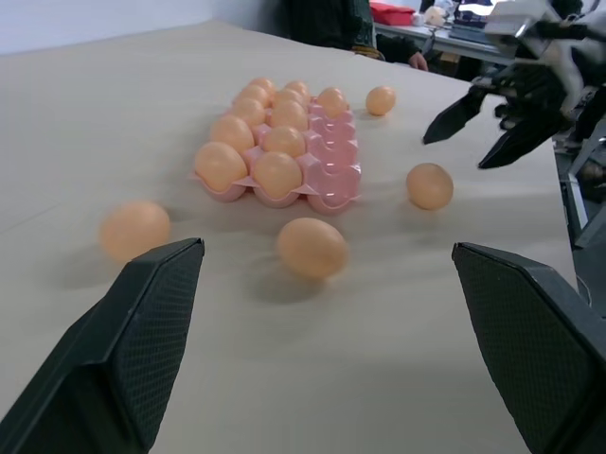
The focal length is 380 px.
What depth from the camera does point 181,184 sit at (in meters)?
0.34

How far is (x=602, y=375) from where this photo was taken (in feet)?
0.18

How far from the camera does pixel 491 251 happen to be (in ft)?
0.30

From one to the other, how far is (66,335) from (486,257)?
8.6 centimetres

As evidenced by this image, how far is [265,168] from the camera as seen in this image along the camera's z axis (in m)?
0.30

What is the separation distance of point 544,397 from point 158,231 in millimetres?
235

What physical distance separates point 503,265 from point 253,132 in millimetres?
330

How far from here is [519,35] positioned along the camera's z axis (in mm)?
288

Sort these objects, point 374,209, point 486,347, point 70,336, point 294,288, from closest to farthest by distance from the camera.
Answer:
1. point 70,336
2. point 486,347
3. point 294,288
4. point 374,209

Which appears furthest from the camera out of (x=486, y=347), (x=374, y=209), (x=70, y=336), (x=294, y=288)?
(x=374, y=209)

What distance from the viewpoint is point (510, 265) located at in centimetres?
7.7

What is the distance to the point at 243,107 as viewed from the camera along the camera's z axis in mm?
391

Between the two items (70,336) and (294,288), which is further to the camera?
(294,288)

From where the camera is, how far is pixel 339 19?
1083 mm

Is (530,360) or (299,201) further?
(299,201)

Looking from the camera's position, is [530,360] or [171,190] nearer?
[530,360]

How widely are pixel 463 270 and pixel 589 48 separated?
31.1 centimetres

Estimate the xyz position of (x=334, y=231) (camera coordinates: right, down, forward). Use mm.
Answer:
(21, 2, 246)

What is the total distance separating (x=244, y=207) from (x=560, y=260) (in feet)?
0.93

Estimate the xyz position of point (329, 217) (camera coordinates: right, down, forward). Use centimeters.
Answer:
(2.3, -1.0, 32.3)

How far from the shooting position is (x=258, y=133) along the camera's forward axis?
0.38m

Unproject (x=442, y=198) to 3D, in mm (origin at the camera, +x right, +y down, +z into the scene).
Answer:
(125, -27, 333)

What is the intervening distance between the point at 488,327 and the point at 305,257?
0.16 metres
